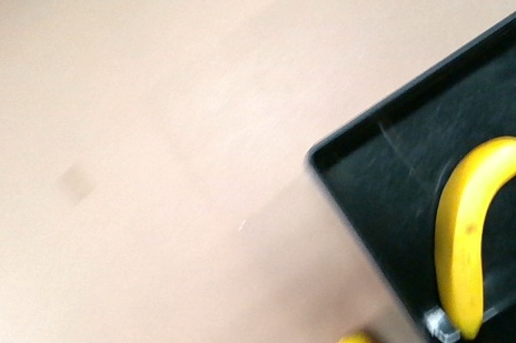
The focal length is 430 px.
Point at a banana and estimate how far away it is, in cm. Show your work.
Location: (499, 158)
Edge pixels: (441, 303), (515, 138)
Apparent size = sqrt((515 - 441)^2 + (303 - 138)^2) = 181 px
Real size: about 16.7 cm
Distance from the camera = focal length * real size / apparent size = 430 * 16.7 / 181 = 39.7 cm
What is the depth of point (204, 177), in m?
0.40
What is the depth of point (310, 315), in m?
0.42
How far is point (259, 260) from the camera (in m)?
0.41
